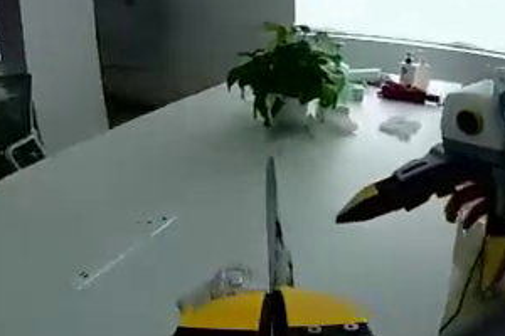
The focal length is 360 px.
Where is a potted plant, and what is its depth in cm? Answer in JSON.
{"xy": [298, 71], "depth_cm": 109.9}
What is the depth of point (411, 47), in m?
2.228
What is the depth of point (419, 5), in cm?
214.5
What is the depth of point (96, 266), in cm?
59.8
